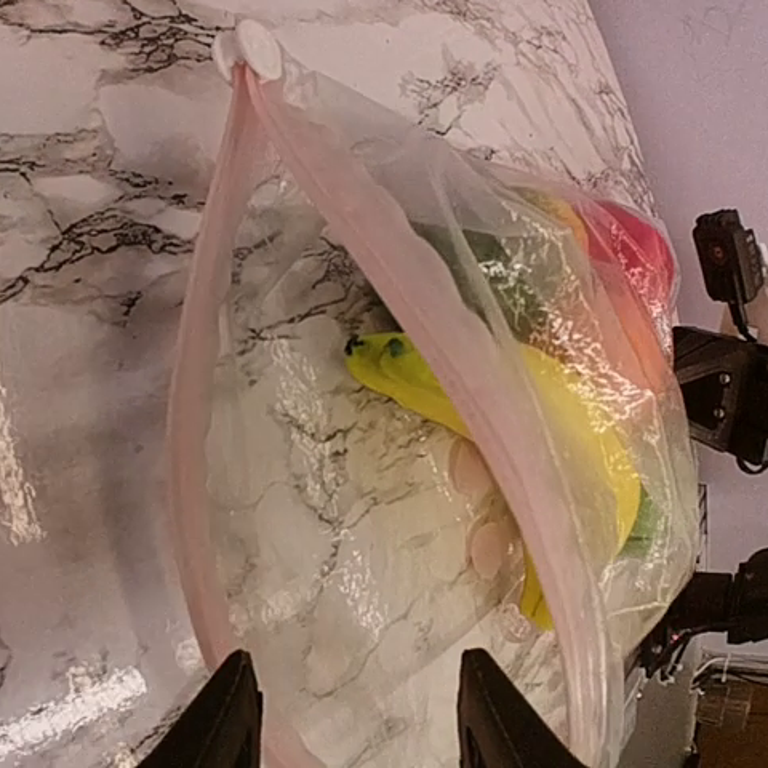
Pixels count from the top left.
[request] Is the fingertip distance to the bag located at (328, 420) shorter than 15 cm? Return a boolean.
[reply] True
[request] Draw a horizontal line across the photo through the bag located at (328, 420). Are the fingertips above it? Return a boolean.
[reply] False
